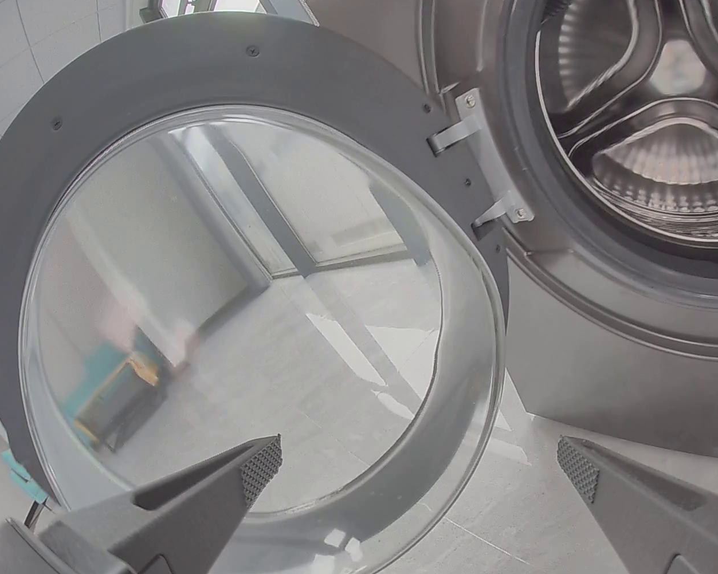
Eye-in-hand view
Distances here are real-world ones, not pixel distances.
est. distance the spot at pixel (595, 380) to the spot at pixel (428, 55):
40.0 cm.
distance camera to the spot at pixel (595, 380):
28.8 cm.
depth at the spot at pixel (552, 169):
19.5 cm.
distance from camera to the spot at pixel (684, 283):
15.2 cm.
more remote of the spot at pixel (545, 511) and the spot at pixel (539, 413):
The spot at pixel (539, 413).
